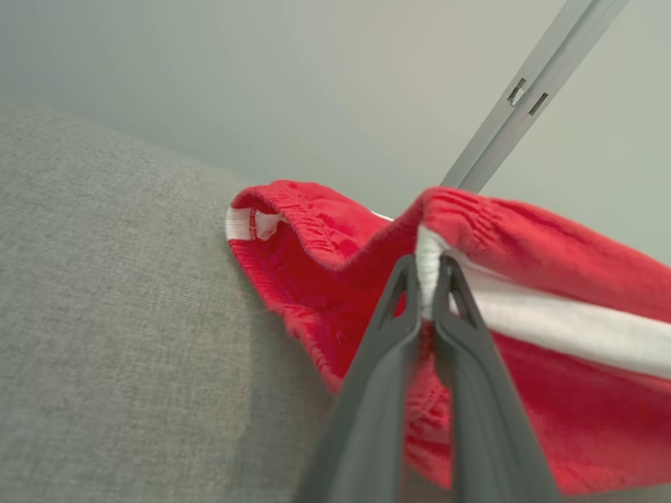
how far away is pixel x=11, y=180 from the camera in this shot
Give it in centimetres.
21cm
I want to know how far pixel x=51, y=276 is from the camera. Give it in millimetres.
182mm
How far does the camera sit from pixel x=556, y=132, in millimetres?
548mm
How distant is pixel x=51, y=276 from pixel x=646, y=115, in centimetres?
71cm
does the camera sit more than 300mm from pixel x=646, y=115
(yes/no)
yes
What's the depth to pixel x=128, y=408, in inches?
6in
